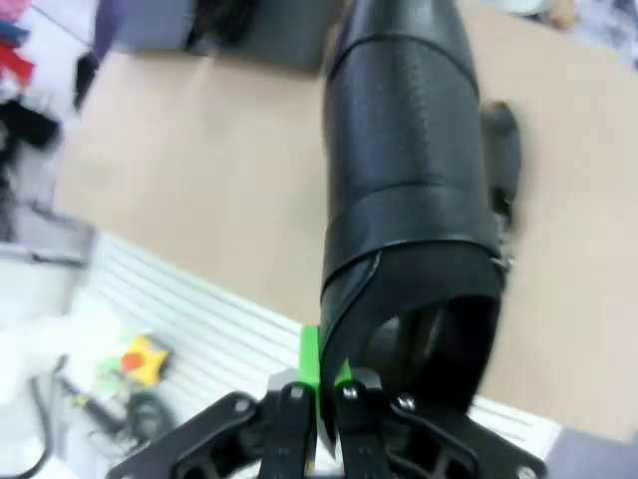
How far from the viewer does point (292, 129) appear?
1.732 ft

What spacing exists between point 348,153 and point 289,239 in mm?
383

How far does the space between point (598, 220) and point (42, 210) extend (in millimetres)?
2569

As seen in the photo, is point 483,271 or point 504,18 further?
point 504,18

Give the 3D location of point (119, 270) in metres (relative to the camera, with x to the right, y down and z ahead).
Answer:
(-0.461, 0.053, 0.752)

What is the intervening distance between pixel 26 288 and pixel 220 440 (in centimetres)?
101.0

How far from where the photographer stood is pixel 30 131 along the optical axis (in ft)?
4.450

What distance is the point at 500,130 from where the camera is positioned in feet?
1.367

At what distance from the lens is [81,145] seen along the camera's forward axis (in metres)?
0.645

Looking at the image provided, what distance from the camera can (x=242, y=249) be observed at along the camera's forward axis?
1.730 feet

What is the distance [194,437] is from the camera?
8.3cm

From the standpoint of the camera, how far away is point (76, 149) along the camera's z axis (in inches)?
25.54

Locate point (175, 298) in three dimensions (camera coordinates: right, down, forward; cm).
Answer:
(-29.4, 10.5, 70.5)

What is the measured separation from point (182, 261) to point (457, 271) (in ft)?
1.690

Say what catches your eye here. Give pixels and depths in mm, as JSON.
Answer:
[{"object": "table", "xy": [200, 180], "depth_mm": 557}, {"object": "carried loafer", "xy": [409, 150], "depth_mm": 121}]

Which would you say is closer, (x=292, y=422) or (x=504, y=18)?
(x=292, y=422)

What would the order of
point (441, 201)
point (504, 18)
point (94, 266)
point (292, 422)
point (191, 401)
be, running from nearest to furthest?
point (292, 422)
point (441, 201)
point (504, 18)
point (191, 401)
point (94, 266)

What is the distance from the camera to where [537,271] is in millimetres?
425
